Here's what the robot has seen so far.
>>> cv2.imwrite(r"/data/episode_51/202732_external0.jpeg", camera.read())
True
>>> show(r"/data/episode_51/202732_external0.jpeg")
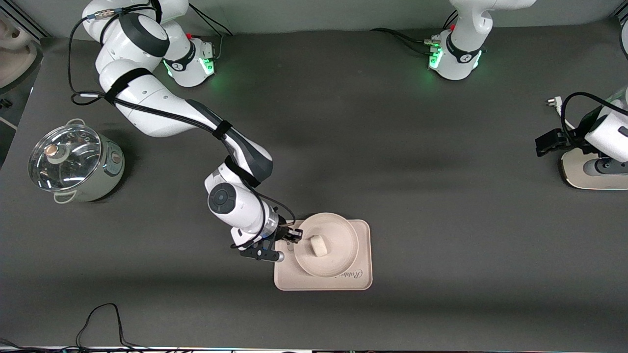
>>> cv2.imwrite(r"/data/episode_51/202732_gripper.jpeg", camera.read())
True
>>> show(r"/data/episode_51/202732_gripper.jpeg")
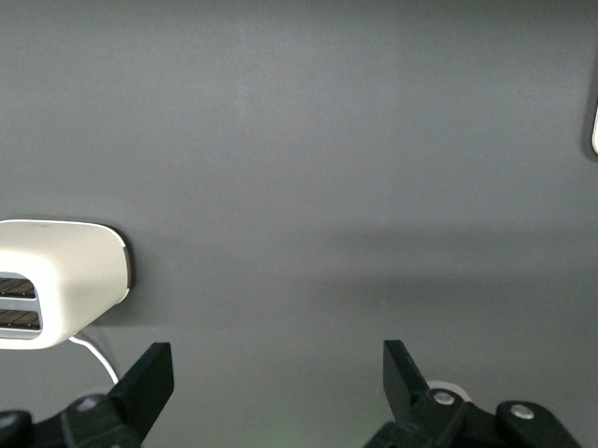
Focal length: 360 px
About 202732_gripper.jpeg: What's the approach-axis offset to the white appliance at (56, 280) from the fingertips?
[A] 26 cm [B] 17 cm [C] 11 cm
[A]
